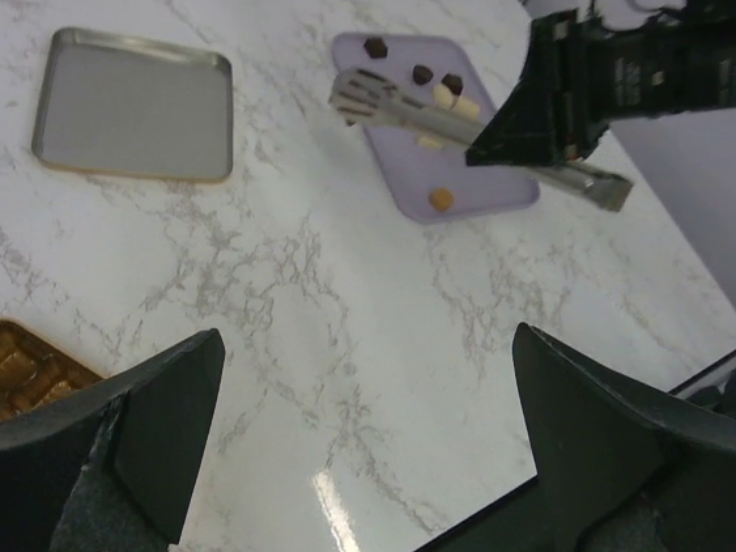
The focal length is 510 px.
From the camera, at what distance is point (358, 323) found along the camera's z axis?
0.520 metres

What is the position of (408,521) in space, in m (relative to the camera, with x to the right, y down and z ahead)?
(0.036, 0.217, 0.450)

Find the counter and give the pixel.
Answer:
(339, 288)

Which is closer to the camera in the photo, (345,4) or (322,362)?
(322,362)

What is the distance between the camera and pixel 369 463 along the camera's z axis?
46.1 cm

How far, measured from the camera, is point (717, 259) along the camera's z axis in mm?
790

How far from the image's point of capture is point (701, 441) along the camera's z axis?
0.067 metres

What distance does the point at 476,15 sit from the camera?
2.796 ft

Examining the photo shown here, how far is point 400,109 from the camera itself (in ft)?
1.404

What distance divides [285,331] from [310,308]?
0.036 m

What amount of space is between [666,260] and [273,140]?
0.574 m

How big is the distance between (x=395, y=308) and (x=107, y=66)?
16.16 inches

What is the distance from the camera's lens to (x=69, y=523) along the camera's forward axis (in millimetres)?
74

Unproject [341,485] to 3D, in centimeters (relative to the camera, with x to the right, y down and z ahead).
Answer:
(-2.3, 18.3, 44.5)

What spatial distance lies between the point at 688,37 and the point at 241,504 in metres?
0.454

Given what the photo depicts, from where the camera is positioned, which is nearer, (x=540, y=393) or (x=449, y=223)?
(x=540, y=393)

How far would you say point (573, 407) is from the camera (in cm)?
10.5

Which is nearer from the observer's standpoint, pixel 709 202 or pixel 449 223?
pixel 449 223

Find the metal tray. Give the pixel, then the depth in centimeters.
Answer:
(133,102), 54.7 centimeters
